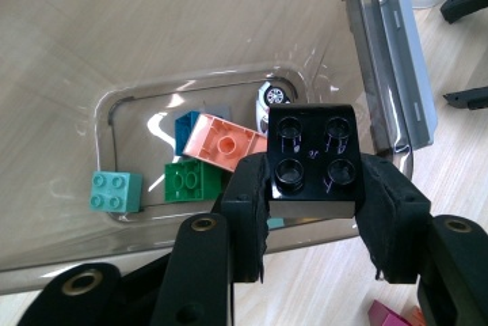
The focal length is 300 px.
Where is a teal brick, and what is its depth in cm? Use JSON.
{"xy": [117, 190], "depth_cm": 23.3}
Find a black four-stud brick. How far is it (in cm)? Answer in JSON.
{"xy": [312, 159], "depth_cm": 10.4}
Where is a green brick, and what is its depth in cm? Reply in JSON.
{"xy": [189, 182], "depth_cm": 23.4}
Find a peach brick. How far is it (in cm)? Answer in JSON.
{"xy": [227, 141], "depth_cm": 20.6}
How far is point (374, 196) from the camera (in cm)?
8.7
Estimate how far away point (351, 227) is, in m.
0.127
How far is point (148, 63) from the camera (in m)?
0.273
